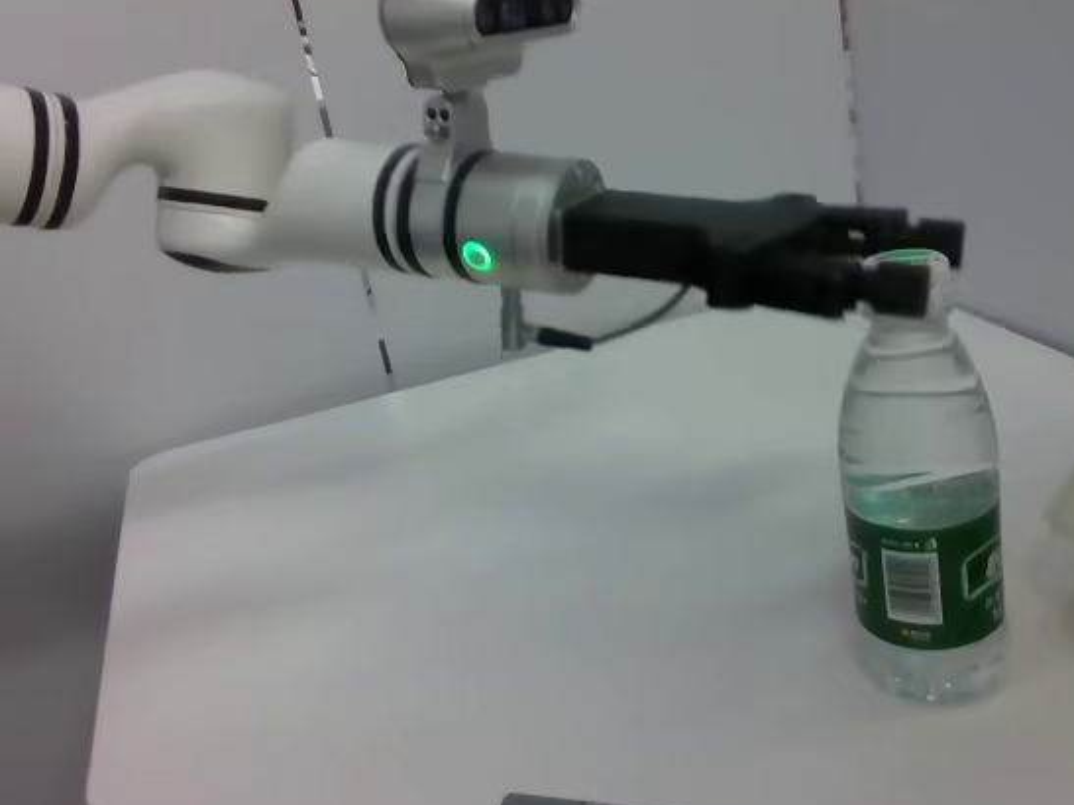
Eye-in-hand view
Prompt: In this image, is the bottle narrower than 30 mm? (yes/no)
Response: No

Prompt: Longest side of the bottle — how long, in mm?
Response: 180

